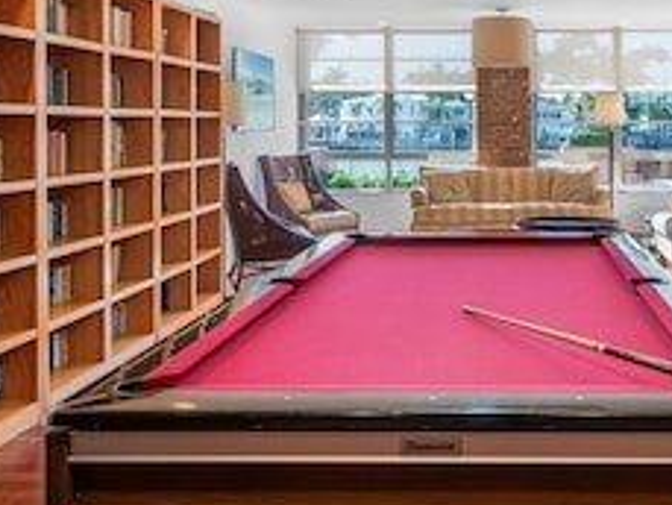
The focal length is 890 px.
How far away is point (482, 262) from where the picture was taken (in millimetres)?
3364

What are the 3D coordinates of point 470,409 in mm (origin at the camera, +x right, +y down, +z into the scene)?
(246, 273, 1598)

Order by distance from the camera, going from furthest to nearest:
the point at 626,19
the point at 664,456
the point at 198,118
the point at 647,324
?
the point at 626,19 > the point at 198,118 > the point at 647,324 > the point at 664,456

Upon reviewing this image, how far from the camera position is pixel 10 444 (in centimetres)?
417

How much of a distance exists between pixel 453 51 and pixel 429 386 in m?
8.73

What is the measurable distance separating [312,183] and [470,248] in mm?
5566

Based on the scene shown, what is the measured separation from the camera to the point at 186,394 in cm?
176

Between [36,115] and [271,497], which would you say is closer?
[271,497]

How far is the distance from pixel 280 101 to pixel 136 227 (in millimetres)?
4576

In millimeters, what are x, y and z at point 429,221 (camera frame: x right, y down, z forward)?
(827, -275, 7576)

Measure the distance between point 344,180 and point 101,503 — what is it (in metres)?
8.88

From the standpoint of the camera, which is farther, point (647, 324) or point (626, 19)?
point (626, 19)

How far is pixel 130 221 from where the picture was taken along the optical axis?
5404 millimetres

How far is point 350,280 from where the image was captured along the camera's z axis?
10.0 ft

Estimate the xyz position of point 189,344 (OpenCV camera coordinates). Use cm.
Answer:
(-31, 19, 211)

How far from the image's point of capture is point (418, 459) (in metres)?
1.61

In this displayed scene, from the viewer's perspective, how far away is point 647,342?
207cm

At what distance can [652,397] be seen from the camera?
1566 millimetres

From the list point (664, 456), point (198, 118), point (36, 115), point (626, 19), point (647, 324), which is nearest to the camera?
point (664, 456)

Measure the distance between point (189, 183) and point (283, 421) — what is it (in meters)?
4.64

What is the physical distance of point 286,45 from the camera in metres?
9.88

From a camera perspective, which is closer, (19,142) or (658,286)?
(658,286)

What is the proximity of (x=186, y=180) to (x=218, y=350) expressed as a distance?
13.6ft
